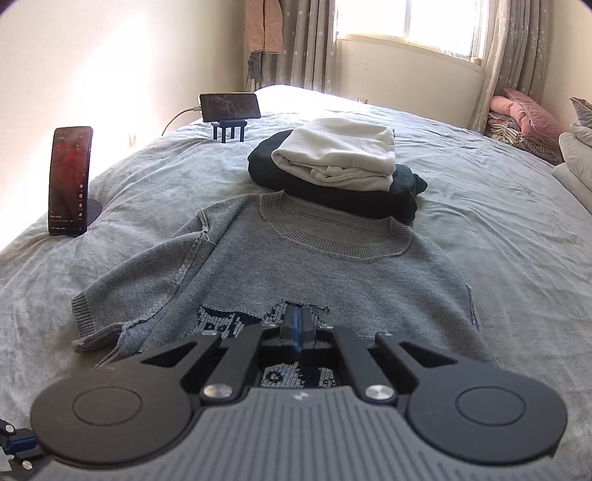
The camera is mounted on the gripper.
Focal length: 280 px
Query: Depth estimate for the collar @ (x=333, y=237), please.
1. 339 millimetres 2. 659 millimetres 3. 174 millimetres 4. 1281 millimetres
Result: 1. 339 millimetres
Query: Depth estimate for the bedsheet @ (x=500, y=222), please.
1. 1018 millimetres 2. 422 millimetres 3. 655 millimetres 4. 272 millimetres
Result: 2. 422 millimetres
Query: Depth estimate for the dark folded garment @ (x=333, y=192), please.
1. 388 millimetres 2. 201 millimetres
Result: 1. 388 millimetres
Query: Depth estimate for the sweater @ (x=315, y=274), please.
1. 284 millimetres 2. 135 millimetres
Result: 1. 284 millimetres
